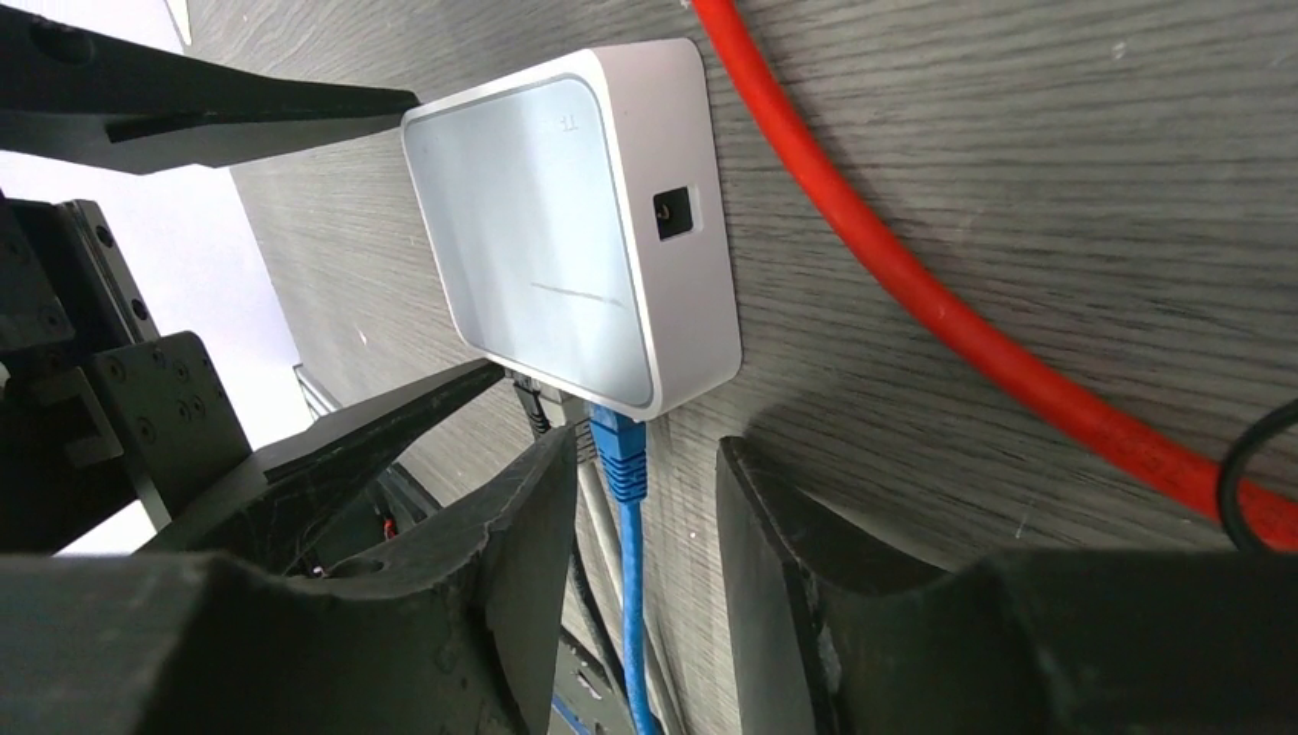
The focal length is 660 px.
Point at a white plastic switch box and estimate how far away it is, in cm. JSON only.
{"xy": [560, 156], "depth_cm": 12.3}
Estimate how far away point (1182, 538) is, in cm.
8.4
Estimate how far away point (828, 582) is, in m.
0.065
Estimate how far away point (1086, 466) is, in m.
0.090
